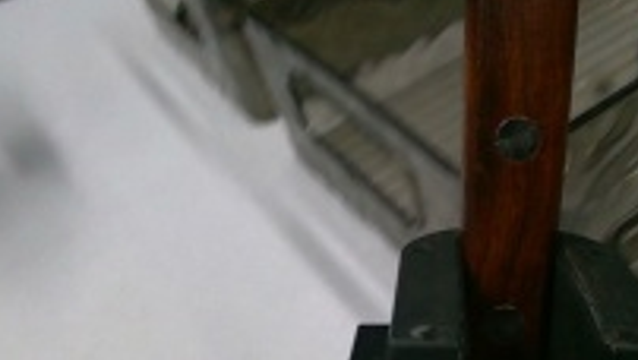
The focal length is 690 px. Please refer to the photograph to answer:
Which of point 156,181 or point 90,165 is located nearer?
point 156,181

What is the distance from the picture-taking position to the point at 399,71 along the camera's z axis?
352 mm

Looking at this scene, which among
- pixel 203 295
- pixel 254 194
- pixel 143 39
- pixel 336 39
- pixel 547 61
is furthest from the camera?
pixel 143 39

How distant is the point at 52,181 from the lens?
36.6 centimetres

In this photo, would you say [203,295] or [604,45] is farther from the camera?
[604,45]

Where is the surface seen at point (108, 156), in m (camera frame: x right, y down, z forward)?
(-0.103, -0.011, 0.369)

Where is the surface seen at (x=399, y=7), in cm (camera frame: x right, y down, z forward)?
(4.1, -8.4, 34.4)

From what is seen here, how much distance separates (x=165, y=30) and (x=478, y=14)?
37.6cm

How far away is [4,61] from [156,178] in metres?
0.20

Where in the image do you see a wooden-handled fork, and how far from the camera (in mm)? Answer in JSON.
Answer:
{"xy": [522, 96], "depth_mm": 79}

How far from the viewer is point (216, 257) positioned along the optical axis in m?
0.29

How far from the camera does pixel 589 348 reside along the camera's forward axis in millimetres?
70

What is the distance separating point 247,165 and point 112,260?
0.07 meters

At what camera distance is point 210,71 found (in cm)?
37.9

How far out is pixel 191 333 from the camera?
0.863 feet

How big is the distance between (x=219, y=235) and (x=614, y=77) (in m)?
0.19

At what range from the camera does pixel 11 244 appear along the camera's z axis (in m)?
0.34

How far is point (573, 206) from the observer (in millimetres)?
201
